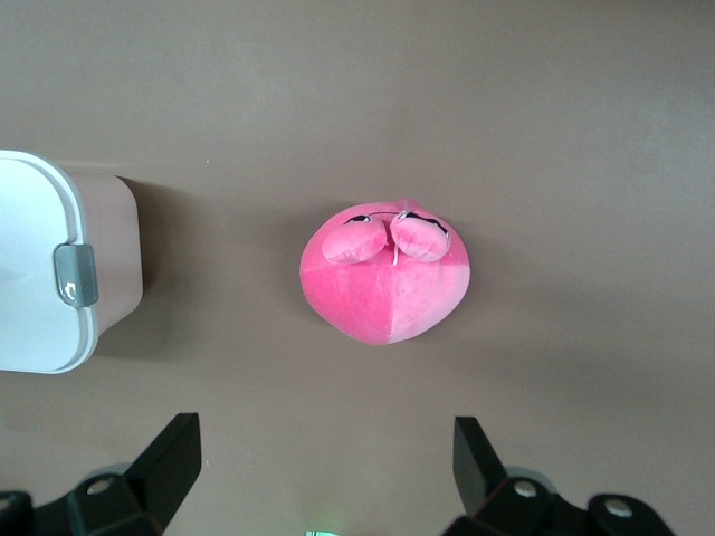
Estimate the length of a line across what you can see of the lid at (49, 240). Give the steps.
Physical size ≈ 22.2 cm
Endpoints: (49, 163), (49, 372)
Apparent size = 372 - 163 = 209 px
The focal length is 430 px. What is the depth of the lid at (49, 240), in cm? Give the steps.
Depth = focal length * physical size / apparent size = 430 * 22.2 / 209 = 45.7 cm
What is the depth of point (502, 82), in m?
0.488
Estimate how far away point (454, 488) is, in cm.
61.8
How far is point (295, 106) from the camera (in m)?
0.519
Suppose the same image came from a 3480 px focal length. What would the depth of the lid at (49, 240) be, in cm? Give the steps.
Depth = focal length * physical size / apparent size = 3480 * 22.2 / 209 = 369.6 cm
